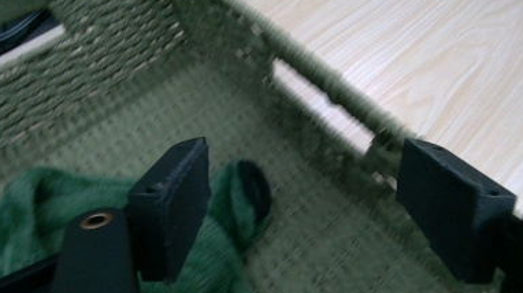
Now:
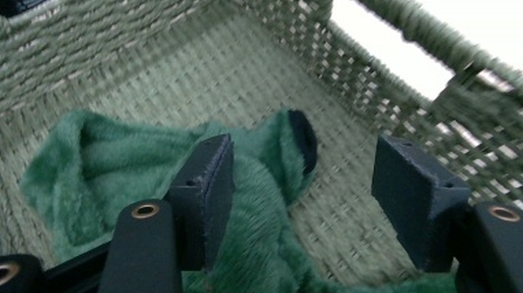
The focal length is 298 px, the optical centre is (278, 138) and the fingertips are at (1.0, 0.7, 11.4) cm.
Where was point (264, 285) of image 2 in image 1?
out of view
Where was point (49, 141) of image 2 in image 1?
[2, 202]
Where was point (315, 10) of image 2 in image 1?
[259, 68]
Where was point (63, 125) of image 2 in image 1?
[17, 185]
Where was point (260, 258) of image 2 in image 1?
out of view
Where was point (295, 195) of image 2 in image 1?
[248, 242]
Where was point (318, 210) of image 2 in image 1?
[273, 254]
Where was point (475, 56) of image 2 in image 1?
[385, 124]
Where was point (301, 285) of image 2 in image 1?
out of view
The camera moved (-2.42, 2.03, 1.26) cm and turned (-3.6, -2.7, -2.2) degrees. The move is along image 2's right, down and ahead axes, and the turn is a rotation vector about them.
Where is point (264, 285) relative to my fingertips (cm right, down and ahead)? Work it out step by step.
In image 1: out of view, so can't triangulate
Estimated depth ≈ 15.1 cm
Right of the camera = (x - centre x) · depth / focal length = (264 - 278) · 15.1 / 298 = -0.7 cm
Down from the camera = (y - centre y) · depth / focal length = (285 - 138) · 15.1 / 298 = 7.4 cm
Offset = (right, down, depth) - fingertips = (-0.7, 7.4, 15.1) - (1.0, 0.7, 11.4) = (-1.7, 6.7, 3.7) cm
If I closed now, would that point be between the fingertips? no
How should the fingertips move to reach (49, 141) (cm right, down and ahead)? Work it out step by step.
In image 1: (2, 202)
Lens distortion: small
With the camera's turn undone = (2, 202) rotated by (3.6, 2.7, 2.2) degrees = (28, 171)
Shift in y = 171 - 141 = 30 px
Pixels from centre = 171 - 138 = 33 px
Depth = (focal length · move down - pixels from centre · move ahead) / shift = (298 · 2.03 - 33 · 1.26) / 30 = (604.94 - 41.58) / 30 = 563.36 / 30 = 18.8 cm
Right of the camera ≈ -14.6 cm
Down from the camera ≈ 0.2 cm
Offset = (right, down, depth) - fingertips = (-14.6, 0.2, 18.8) - (1.0, 0.7, 11.4) = (-15.6, -0.5, 7.4) cm
If I closed now, would that point be between the fingertips? no
